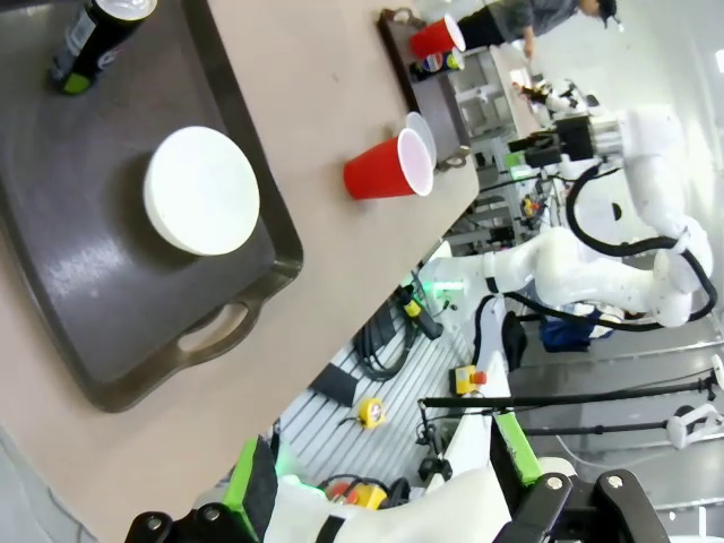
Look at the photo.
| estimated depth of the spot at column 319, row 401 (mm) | 705 |
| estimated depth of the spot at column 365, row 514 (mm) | 437 |
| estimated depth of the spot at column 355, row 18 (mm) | 692 |
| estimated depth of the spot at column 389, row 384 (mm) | 910 |
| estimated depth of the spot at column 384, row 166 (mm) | 545 |
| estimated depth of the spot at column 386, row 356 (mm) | 912 |
